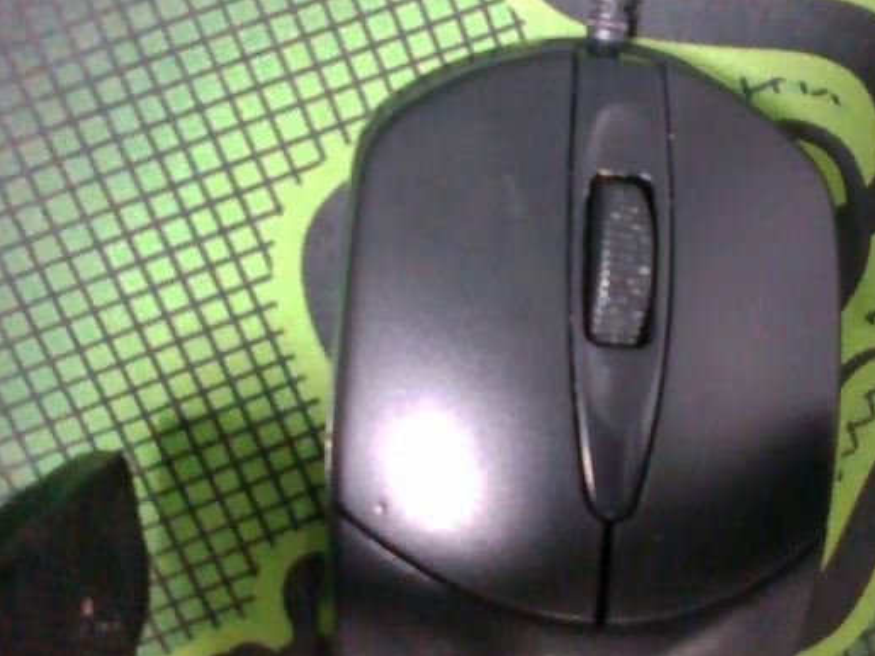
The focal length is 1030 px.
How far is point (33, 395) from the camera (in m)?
0.124
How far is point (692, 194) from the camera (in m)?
0.108
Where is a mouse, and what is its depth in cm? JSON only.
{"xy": [585, 401], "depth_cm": 10.5}
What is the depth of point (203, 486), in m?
0.129
